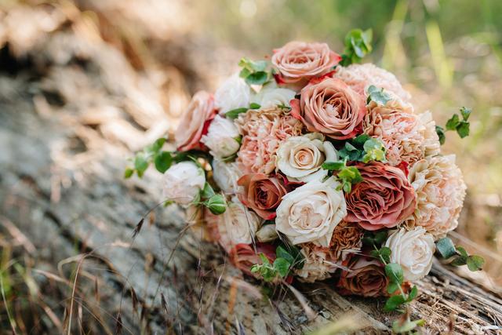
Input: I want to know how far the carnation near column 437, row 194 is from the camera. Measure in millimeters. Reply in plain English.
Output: The distance between the camera and the carnation near column 437, row 194 comes out to 576 millimetres.
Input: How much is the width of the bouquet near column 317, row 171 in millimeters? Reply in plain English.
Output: Side to side, the width of the bouquet near column 317, row 171 is about 301 millimetres.
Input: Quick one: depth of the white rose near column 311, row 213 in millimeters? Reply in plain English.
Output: From where the picture was taken, the white rose near column 311, row 213 is about 555 millimetres away.
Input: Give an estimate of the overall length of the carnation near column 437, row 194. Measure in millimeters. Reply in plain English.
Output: The overall length of the carnation near column 437, row 194 works out to 74 millimetres.
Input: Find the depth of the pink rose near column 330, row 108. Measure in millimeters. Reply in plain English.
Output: Along the camera's viewing axis, the pink rose near column 330, row 108 is 575 millimetres out.
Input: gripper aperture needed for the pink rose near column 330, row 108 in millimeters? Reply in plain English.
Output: The span of the pink rose near column 330, row 108 from edge to edge is 64 millimetres.
